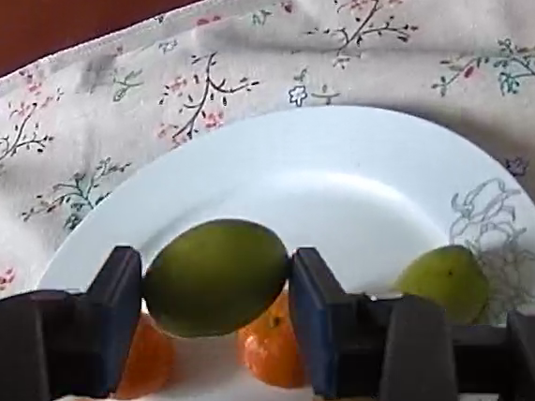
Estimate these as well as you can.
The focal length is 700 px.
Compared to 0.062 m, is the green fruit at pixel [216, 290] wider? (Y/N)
N.
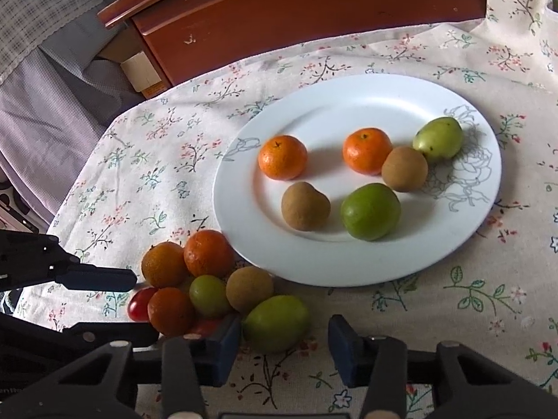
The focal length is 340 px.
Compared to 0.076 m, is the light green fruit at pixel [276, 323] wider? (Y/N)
N.
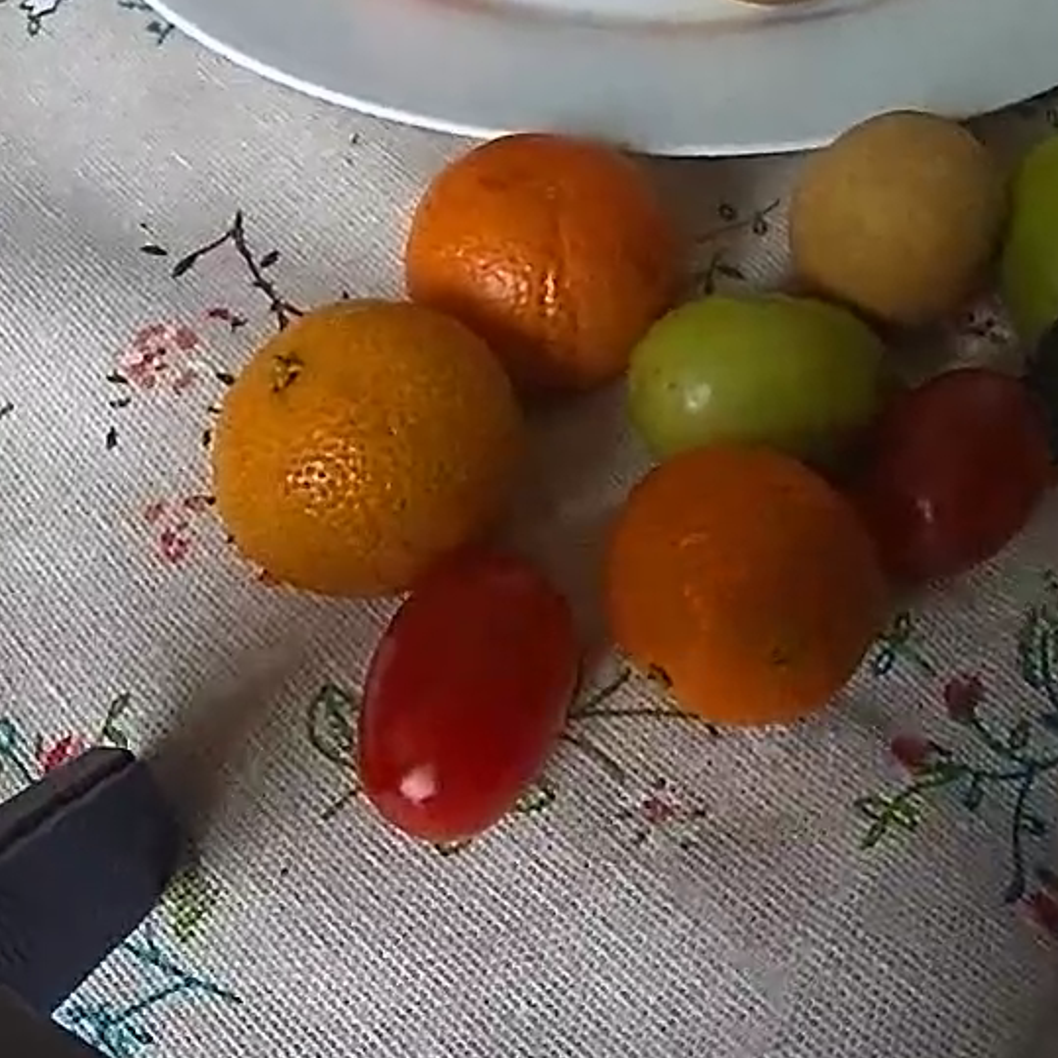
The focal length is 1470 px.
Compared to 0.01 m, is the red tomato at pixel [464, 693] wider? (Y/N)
Y.
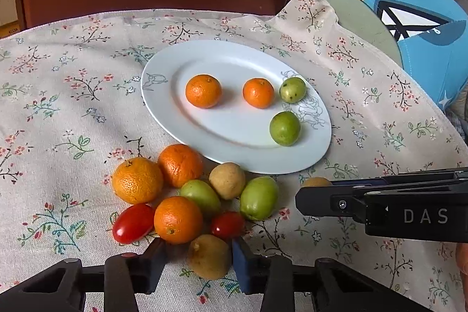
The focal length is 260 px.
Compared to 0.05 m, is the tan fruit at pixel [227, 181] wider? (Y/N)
N.
